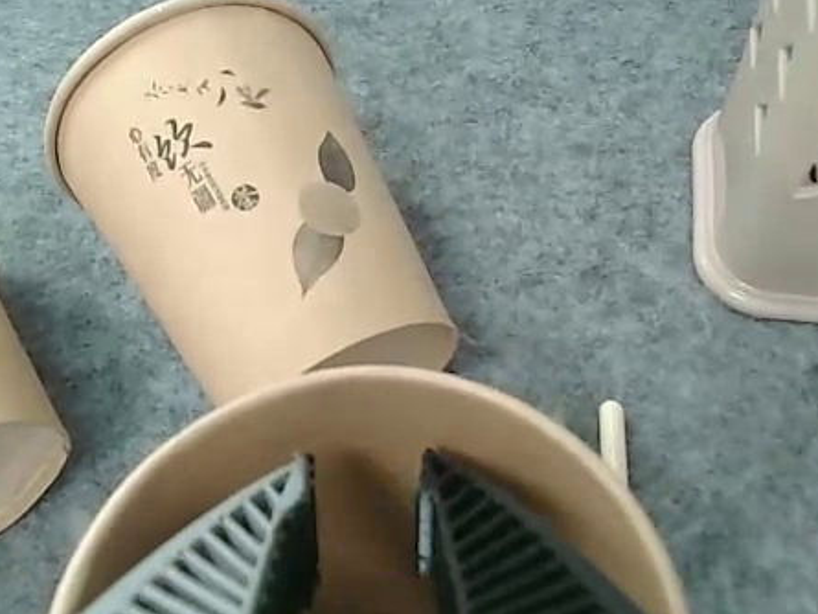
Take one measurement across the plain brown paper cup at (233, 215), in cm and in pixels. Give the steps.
Physical span ~ 6.0 cm
Endpoints: (125, 265), (372, 152)
Span in the image = sqrt((372 - 125)**2 + (265 - 152)**2) = 272 px
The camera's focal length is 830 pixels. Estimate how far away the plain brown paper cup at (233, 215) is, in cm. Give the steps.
Depth = focal length * physical span / span in the image = 830 * 6.0 / 272 = 18.3 cm
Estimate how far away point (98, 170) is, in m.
0.18
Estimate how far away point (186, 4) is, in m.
0.18
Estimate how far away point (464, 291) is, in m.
0.23
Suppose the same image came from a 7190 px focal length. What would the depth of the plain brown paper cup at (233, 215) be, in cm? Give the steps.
Depth = focal length * physical span / span in the image = 7190 * 6.0 / 272 = 158.6 cm
